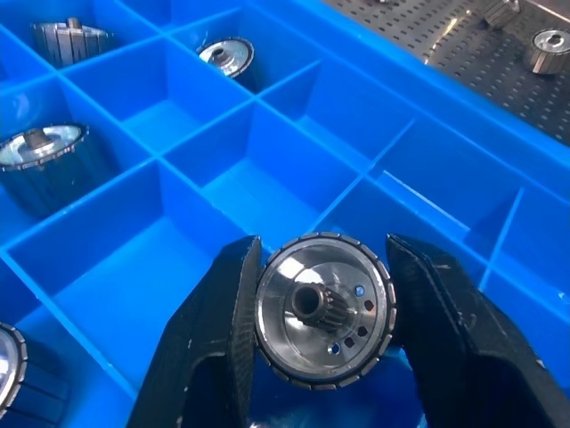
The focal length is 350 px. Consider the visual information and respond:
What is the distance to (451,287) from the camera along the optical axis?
0.070 meters

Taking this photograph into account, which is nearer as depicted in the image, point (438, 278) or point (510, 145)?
point (438, 278)

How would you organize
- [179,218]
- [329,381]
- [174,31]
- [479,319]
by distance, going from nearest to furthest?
[479,319], [329,381], [179,218], [174,31]

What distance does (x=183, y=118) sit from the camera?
0.181 m

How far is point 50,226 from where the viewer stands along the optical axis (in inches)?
4.08

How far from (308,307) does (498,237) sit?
0.087m

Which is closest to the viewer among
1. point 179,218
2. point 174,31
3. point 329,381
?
point 329,381

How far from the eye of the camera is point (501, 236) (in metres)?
0.132

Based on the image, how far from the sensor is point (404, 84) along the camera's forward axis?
0.160m

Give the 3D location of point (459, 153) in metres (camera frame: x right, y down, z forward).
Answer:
(0.079, -0.029, 0.160)

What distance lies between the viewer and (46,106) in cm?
13.7

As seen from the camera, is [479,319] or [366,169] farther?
[366,169]

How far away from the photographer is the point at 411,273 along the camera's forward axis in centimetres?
8.6

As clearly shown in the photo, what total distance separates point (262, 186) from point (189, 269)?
53 mm

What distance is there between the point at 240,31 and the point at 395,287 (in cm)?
16.8

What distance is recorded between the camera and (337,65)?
0.569 feet

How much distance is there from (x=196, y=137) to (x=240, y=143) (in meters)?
0.031

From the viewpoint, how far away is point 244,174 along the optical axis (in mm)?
171

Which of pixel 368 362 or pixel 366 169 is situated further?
pixel 366 169

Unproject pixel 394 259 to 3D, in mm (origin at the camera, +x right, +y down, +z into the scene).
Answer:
(30, 12, 98)

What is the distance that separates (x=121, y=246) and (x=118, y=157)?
0.116ft

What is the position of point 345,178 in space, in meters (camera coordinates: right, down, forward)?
(0.024, -0.016, 0.145)

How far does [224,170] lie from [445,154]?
0.105 meters
